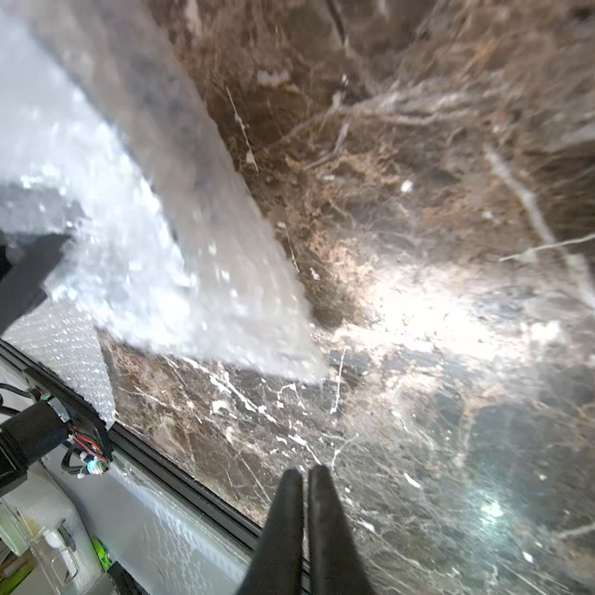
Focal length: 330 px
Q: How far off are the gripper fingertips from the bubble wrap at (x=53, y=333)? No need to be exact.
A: 40cm
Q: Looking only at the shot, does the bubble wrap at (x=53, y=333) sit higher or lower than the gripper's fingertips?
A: higher
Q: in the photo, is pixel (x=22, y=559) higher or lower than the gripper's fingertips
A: lower
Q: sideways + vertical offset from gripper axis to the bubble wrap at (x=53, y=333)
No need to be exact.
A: 28cm left / 11cm down
